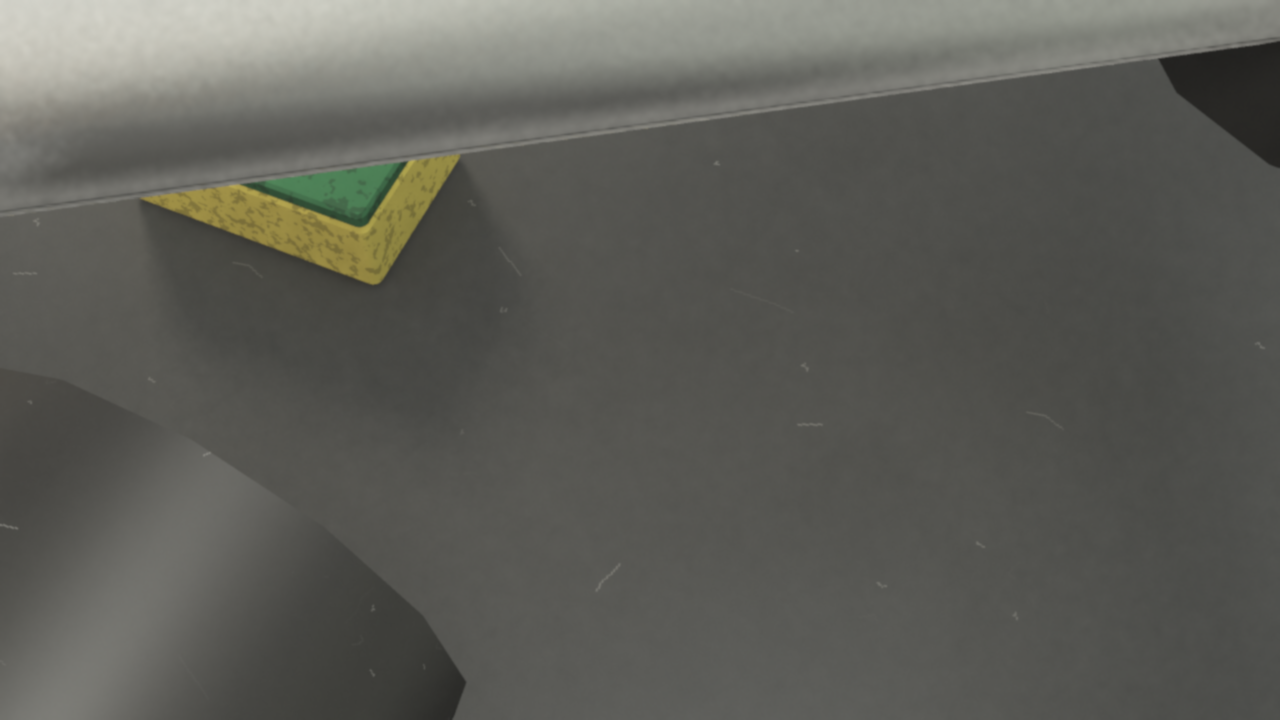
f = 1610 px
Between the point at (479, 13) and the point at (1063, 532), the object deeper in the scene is the point at (1063, 532).
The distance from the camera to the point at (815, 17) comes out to 0.195 m.
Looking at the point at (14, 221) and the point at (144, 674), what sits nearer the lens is the point at (144, 674).
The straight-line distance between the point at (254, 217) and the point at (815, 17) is 0.317 m.
